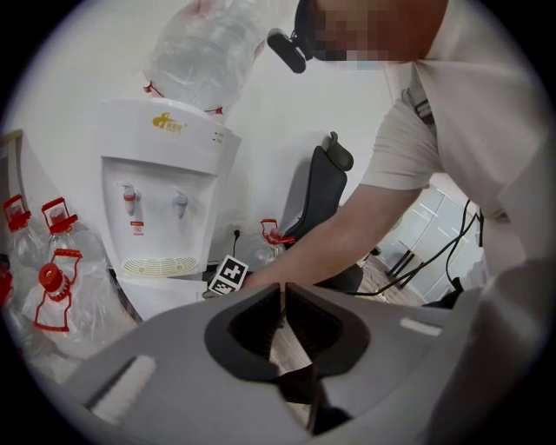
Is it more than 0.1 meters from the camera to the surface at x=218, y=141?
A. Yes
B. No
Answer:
A
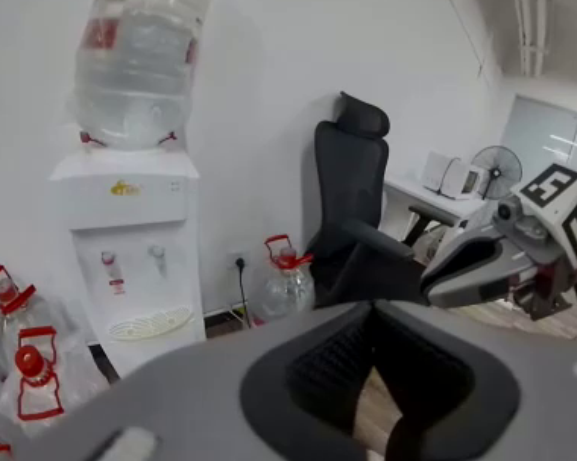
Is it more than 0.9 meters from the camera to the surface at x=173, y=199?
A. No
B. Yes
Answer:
A
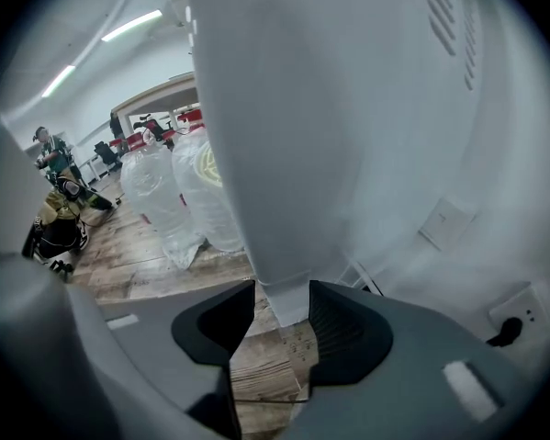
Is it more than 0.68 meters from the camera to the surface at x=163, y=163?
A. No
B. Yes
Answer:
A
